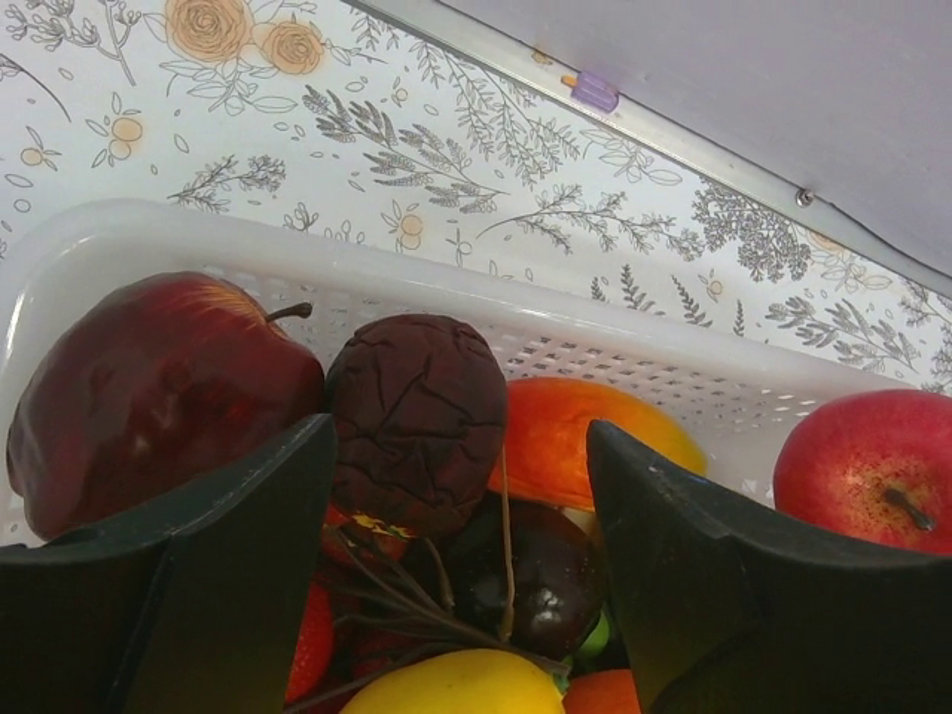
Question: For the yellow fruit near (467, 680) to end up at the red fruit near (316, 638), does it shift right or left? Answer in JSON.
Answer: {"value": "left"}

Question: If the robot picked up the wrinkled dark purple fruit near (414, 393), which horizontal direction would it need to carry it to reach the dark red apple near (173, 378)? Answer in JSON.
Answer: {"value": "left"}

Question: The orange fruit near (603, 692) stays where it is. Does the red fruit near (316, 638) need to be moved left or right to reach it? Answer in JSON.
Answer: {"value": "right"}

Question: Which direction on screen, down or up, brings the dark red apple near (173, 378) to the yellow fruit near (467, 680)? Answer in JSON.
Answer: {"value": "down"}

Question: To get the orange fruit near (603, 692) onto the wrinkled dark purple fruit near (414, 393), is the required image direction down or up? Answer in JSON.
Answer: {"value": "up"}

